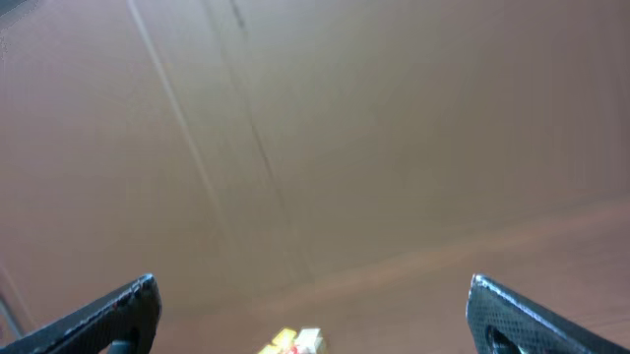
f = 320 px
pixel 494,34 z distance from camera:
0.518m
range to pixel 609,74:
0.508m
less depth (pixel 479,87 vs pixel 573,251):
Pixel 573,251
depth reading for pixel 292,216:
0.642m
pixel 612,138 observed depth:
0.528m
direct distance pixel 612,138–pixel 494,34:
0.264m
